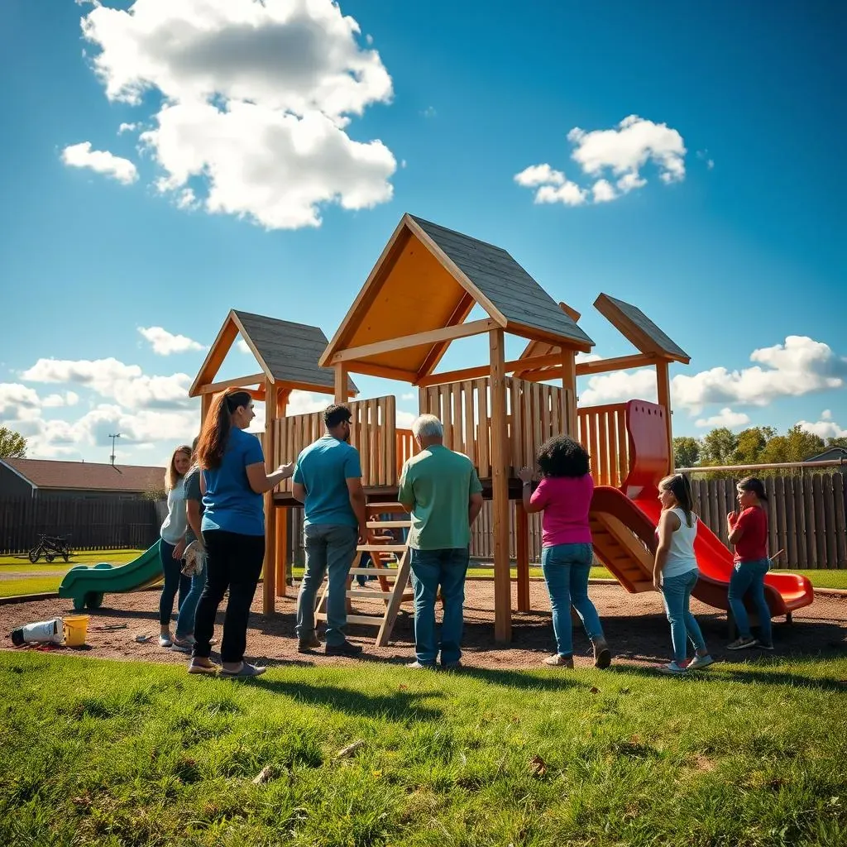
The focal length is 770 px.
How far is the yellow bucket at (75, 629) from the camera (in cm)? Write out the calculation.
Endpoints: (75, 614), (75, 647)
Actual span ≈ 33.8 cm
Apparent span = 647 - 614 = 33 px
Depth = focal length · actual span / apparent span = 770 · 33.8 / 33 = 788.7 cm
